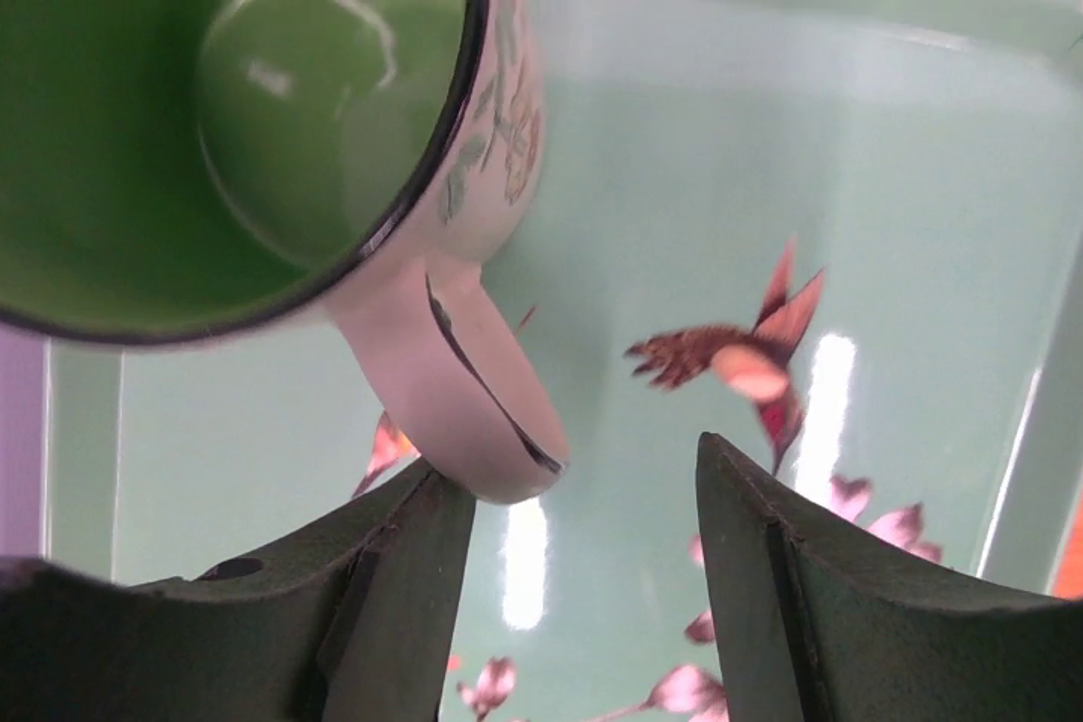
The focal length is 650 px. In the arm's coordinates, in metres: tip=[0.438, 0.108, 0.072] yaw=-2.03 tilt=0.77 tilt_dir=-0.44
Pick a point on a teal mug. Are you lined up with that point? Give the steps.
Teal mug: pixel (235, 166)
Going straight down, the gripper lands at: (588, 402)
Error right in the picture ≈ -0.092 m
Error up in the picture ≈ 0.066 m
Picture right, in the arm's axes = (cos(yaw), sin(yaw)) = (cos(-2.03), sin(-2.03)) = (-0.443, -0.896)
Picture up, in the arm's axes = (-sin(yaw), cos(yaw)) = (0.896, -0.443)
Move = error right × picture right + error up × picture up = -0.092 × (-0.443, -0.896) + 0.066 × (0.896, -0.443) = (0.100, 0.053) m
New position = tip + move = (0.438, 0.108) + (0.100, 0.053) = (0.538, 0.161) m
Length of the move = √(0.100² + 0.053²) = 0.113 m
Lined up (within 0.02 m)? 0.113 ≥ 0.02, so no
